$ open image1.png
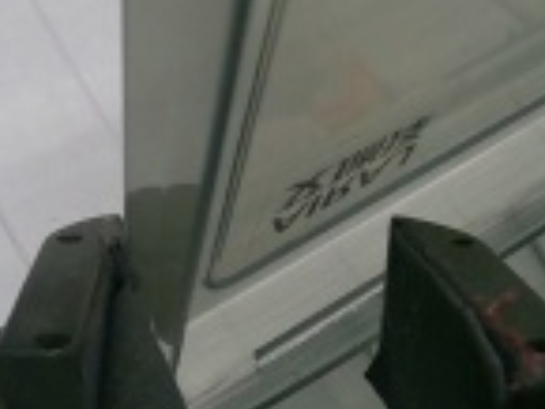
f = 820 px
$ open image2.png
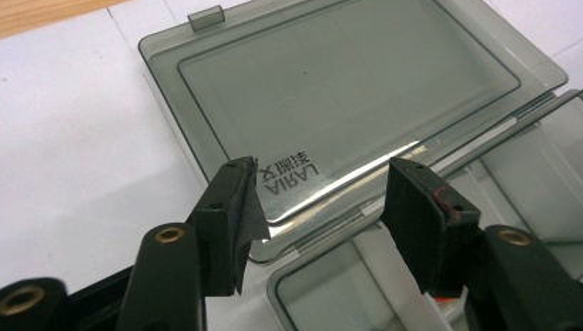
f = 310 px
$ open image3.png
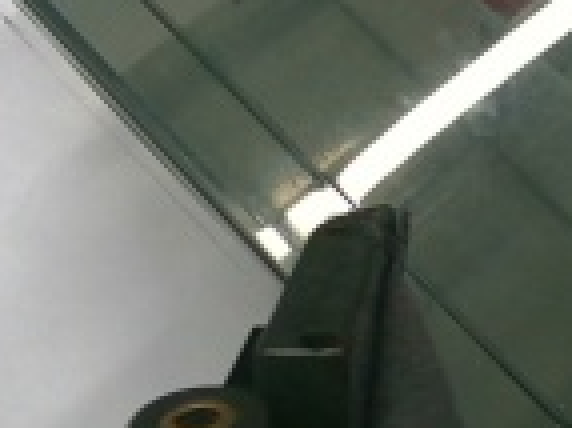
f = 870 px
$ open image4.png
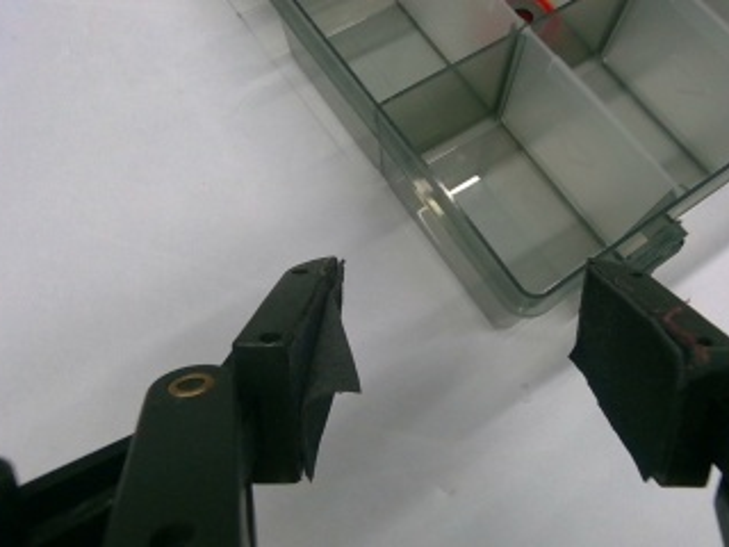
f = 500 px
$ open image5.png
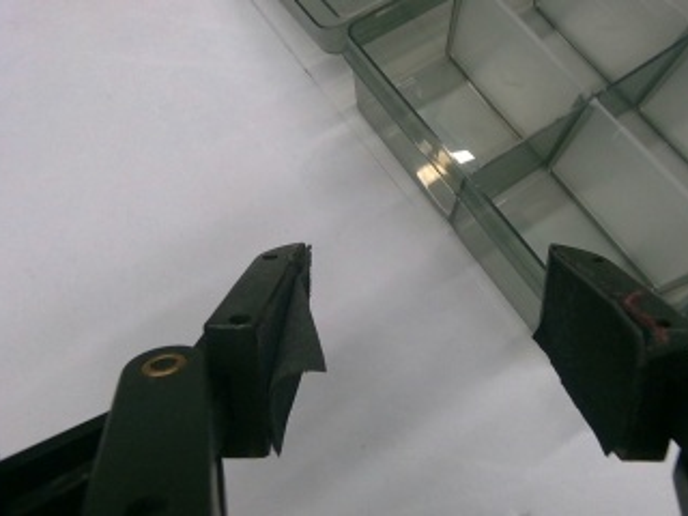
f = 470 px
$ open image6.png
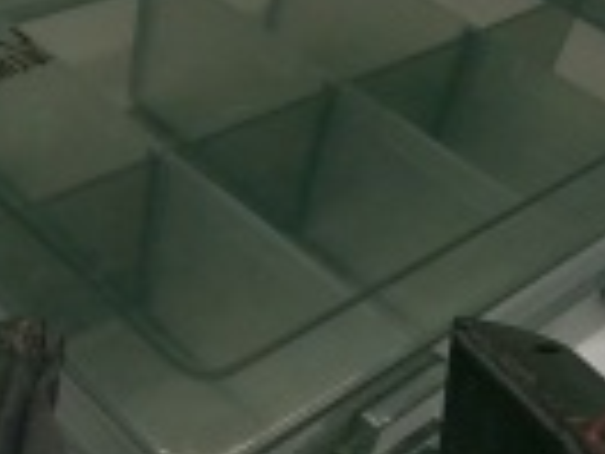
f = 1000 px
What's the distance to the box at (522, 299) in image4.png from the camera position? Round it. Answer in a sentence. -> The box at (522, 299) in image4.png sits about 0.11 meters away.
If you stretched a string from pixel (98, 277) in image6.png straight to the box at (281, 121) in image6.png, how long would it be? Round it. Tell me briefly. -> Around 0.07 meters.
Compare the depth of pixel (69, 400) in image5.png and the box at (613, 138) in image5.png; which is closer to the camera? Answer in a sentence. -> I'd say the box at (613, 138) in image5.png.
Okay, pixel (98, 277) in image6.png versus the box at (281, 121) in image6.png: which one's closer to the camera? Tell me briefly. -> Going with pixel (98, 277) in image6.png.
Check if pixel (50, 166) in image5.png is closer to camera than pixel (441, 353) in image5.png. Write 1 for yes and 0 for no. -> 0
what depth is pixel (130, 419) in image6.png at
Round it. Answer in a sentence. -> Its depth is about 0.13 meters.
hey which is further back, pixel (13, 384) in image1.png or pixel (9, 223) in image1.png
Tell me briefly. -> pixel (9, 223) in image1.png
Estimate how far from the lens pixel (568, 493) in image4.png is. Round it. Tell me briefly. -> Estimated at 0.13 meters.
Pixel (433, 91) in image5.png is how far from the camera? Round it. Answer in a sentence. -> The depth is 0.19 meters.
